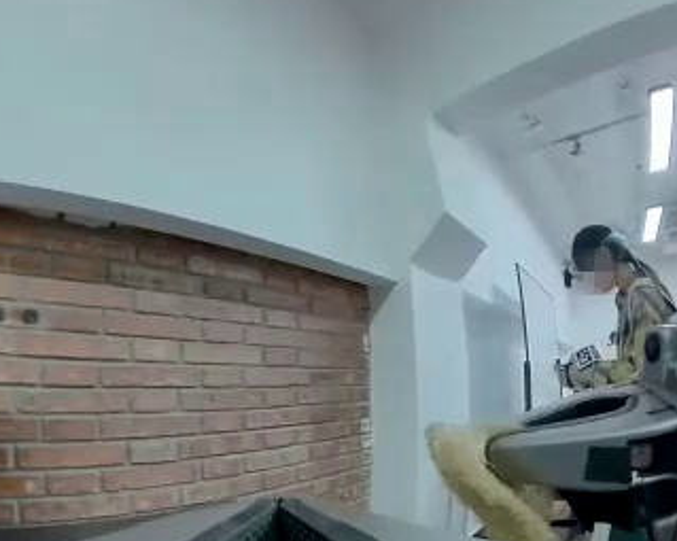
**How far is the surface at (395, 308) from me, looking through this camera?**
116.8 centimeters

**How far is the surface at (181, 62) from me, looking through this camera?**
74.8 centimeters

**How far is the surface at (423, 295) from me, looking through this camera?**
119.8 centimeters

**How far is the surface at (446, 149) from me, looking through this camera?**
134.1 centimeters

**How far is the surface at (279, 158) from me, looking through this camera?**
90.5 centimeters

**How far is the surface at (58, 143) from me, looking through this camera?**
47.7 centimeters

